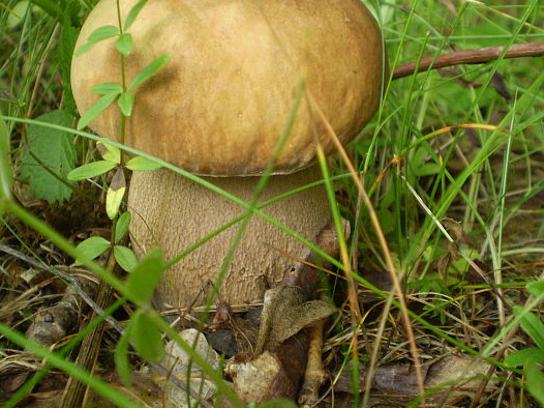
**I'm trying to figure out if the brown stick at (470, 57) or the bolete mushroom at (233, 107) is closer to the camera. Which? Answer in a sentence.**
When the brown stick at (470, 57) and the bolete mushroom at (233, 107) are compared by distance to the camera, the closer is the bolete mushroom.

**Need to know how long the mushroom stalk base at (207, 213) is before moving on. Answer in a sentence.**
Tip to tip, the mushroom stalk base at (207, 213) measures about 6.2 centimeters.

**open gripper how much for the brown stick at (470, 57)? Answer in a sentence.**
Measured across, the brown stick at (470, 57) comes to 0.4 centimeters.

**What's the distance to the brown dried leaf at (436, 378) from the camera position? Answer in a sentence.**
From the lens, the brown dried leaf at (436, 378) is about 23.0 centimeters away.

